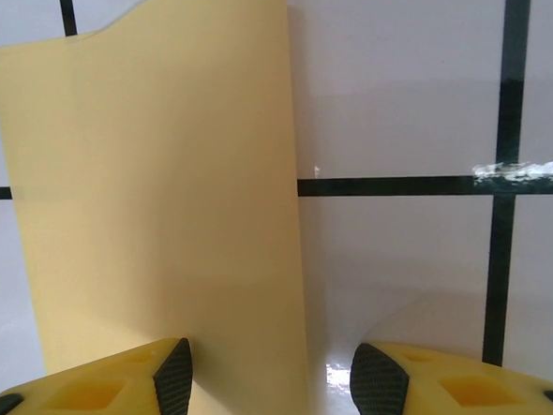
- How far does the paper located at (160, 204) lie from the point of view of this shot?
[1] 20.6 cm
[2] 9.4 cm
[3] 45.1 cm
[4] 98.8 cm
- [2]
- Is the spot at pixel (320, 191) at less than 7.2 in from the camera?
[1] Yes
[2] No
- [1]
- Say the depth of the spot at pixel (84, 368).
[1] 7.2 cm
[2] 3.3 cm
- [1]
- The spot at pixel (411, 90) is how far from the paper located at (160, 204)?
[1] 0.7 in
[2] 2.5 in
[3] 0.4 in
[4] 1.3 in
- [2]
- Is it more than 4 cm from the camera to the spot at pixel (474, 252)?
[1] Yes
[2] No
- [1]
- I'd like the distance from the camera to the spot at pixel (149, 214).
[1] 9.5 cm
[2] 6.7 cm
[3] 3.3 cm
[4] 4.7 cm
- [1]
